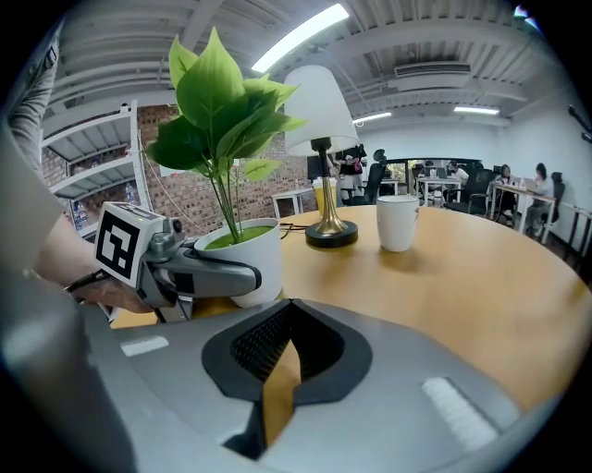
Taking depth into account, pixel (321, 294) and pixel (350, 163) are 236.8 cm apart.
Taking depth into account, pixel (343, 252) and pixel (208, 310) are 25.2 cm apart.
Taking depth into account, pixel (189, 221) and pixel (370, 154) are 530.3 cm apart.
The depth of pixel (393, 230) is 20.4 cm.
